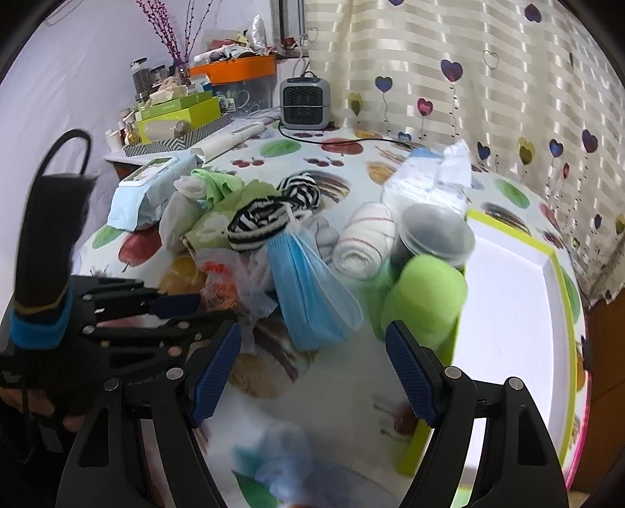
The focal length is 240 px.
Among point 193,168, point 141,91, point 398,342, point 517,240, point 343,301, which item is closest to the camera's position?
point 398,342

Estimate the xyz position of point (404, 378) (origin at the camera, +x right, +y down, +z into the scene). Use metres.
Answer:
(0.040, 0.050, 0.089)

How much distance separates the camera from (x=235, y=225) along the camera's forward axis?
19.7 centimetres

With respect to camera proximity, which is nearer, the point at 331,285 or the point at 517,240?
the point at 331,285

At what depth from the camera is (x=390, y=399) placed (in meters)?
0.145

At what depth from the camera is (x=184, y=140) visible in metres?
0.489

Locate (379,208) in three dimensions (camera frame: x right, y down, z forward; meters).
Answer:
(0.065, -0.051, 0.216)

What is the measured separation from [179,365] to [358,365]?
4.83 inches

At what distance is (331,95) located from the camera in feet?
1.806

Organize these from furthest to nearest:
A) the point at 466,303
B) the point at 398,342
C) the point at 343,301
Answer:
the point at 466,303
the point at 343,301
the point at 398,342

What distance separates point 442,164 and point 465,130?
44.9 cm

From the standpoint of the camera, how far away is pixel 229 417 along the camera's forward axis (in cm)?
13.8

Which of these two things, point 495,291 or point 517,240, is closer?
point 495,291

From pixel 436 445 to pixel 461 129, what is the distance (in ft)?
2.329

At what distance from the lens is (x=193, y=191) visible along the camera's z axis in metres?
0.232

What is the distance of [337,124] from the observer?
2.033 ft

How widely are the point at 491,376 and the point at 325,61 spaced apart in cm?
71.9

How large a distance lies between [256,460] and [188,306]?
0.124m

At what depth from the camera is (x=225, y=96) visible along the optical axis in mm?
618

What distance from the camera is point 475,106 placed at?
16.01 inches

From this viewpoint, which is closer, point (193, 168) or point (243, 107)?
point (193, 168)

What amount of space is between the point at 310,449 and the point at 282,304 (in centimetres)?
10.3

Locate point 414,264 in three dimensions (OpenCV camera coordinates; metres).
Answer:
(0.069, 0.002, 0.150)
